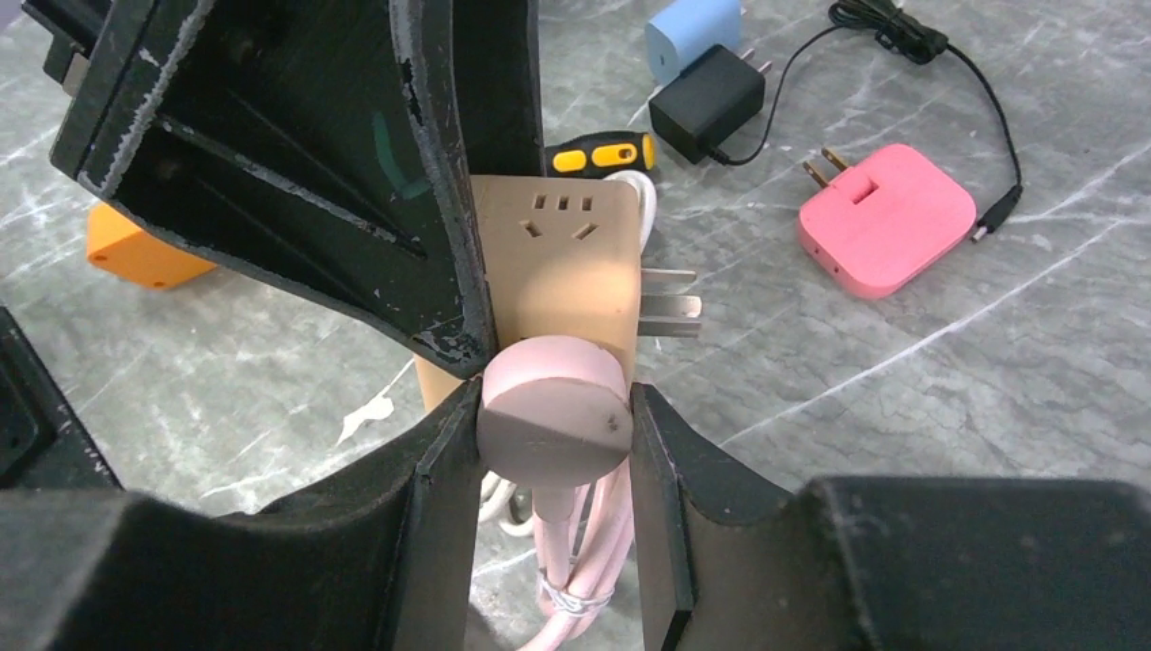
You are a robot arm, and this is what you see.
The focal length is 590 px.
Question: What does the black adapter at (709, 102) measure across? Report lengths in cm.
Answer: 3.9

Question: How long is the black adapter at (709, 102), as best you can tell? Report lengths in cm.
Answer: 5.5

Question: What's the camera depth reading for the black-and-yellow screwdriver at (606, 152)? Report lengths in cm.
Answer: 29.9

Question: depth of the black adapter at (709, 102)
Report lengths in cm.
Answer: 29.0

